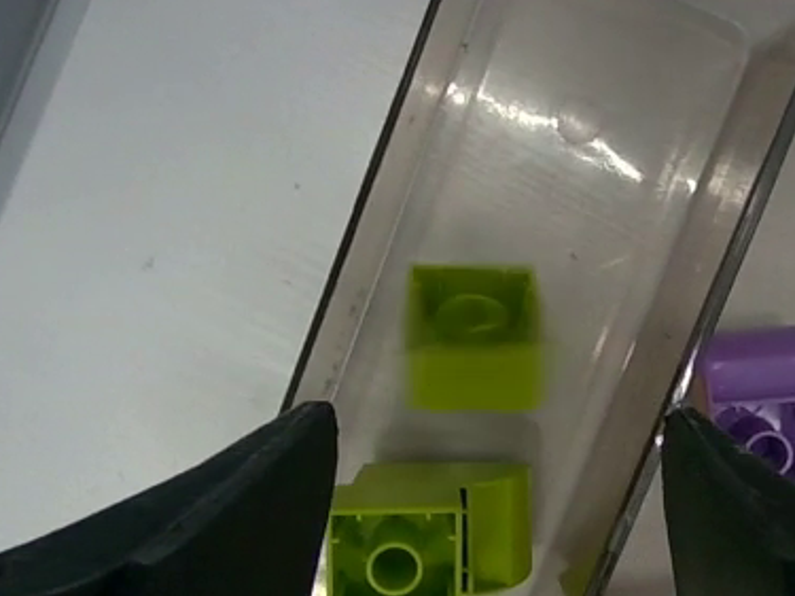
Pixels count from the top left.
**In the photo, does the lime green brick at (473, 321) lie right or left of the purple brick at (760, 374)?**
Left

**Quick check: is the lime green brick at (473, 321) too wide for fingers that open to 0.02 m?**
Yes

